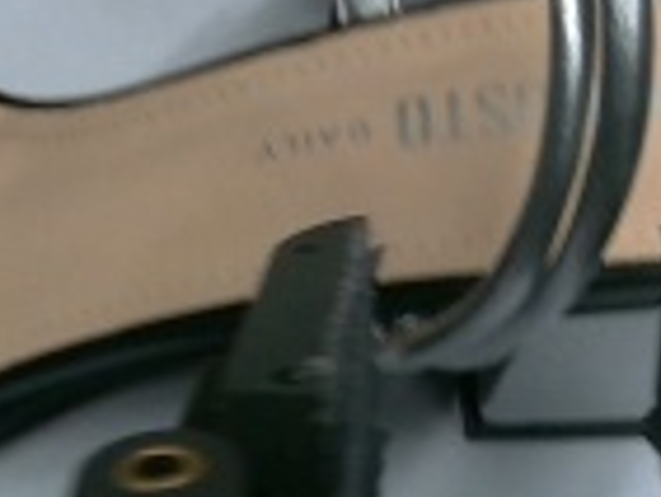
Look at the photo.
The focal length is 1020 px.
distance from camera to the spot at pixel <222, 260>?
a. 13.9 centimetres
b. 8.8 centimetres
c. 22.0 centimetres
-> a.
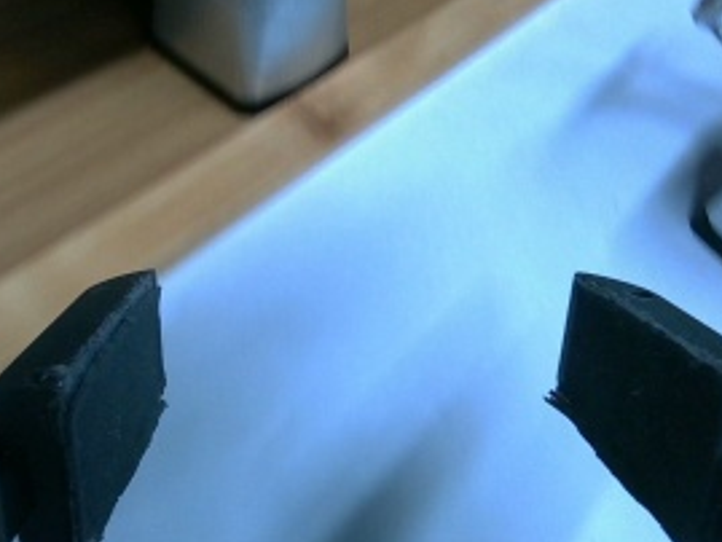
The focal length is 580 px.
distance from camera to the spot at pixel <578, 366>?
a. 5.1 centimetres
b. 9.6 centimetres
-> b.
